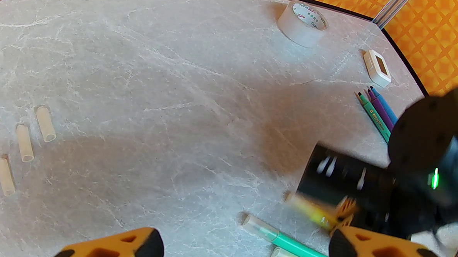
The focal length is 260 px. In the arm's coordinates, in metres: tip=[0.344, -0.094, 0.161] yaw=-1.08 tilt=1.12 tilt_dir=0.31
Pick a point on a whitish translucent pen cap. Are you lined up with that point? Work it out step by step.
Whitish translucent pen cap: pixel (252, 224)
Where the gripper would land if lowered straight down: (170, 249)
Gap right in the image ~ 0.083 m
Gap up in the image ~ 0.030 m
Image right, in the arm's axes = (cos(yaw), sin(yaw)) = (cos(-1.08), sin(-1.08)) = (0.471, -0.882)
Image up, in the arm's axes = (-sin(yaw), cos(yaw)) = (0.882, 0.471)
Move = gap right * image right + gap up * image up = 0.083 * (0.471, -0.882) + 0.030 * (0.882, 0.471) = (0.066, -0.059) m
Goal = tip + move = (0.344, -0.094) + (0.066, -0.059) = (0.410, -0.153) m
Distance to move = sqrt(0.066**2 + (-0.059)**2) = 0.089 m
Lined up (within 0.02 m)? 0.089 >= 0.02, so no
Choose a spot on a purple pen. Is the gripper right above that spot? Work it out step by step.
Purple pen: pixel (374, 100)
Where the gripper would land if lowered straight down: (170, 249)
Gap right in the image ~ 0.347 m
Gap up in the image ~ 0.250 m
Image right, in the arm's axes = (cos(yaw), sin(yaw)) = (cos(-1.08), sin(-1.08)) = (0.471, -0.882)
Image up, in the arm's axes = (-sin(yaw), cos(yaw)) = (0.882, 0.471)
Move = gap right * image right + gap up * image up = 0.347 * (0.471, -0.882) + 0.250 * (0.882, 0.471) = (0.384, -0.188) m
Goal = tip + move = (0.344, -0.094) + (0.384, -0.188) = (0.728, -0.282) m
Distance to move = sqrt(0.384**2 + (-0.188)**2) = 0.428 m
Lined up (within 0.02 m)? 0.428 >= 0.02, so no
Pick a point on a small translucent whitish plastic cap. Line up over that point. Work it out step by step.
Small translucent whitish plastic cap: pixel (280, 254)
Where the gripper would land if lowered straight down: (170, 249)
Gap right in the image ~ 0.111 m
Gap up in the image ~ -0.004 m
Image right, in the arm's axes = (cos(yaw), sin(yaw)) = (cos(-1.08), sin(-1.08)) = (0.471, -0.882)
Image up, in the arm's axes = (-sin(yaw), cos(yaw)) = (0.882, 0.471)
Move = gap right * image right + gap up * image up = 0.111 * (0.471, -0.882) + (-0.004) * (0.882, 0.471) = (0.049, -0.100) m
Goal = tip + move = (0.344, -0.094) + (0.049, -0.100) = (0.393, -0.194) m
Distance to move = sqrt(0.049**2 + (-0.100)**2) = 0.111 m
Lined up before moving (within 0.02 m)? 0.111 >= 0.02, so no
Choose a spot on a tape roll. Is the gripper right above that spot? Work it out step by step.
Tape roll: pixel (302, 23)
Where the gripper would land if lowered straight down: (170, 249)
Gap right in the image ~ 0.175 m
Gap up in the image ~ 0.348 m
Image right, in the arm's axes = (cos(yaw), sin(yaw)) = (cos(-1.08), sin(-1.08)) = (0.471, -0.882)
Image up, in the arm's axes = (-sin(yaw), cos(yaw)) = (0.882, 0.471)
Move = gap right * image right + gap up * image up = 0.175 * (0.471, -0.882) + 0.348 * (0.882, 0.471) = (0.389, 0.010) m
Goal = tip + move = (0.344, -0.094) + (0.389, 0.010) = (0.733, -0.084) m
Distance to move = sqrt(0.389**2 + 0.010**2) = 0.389 m
Lined up (within 0.02 m)? 0.389 >= 0.02, so no
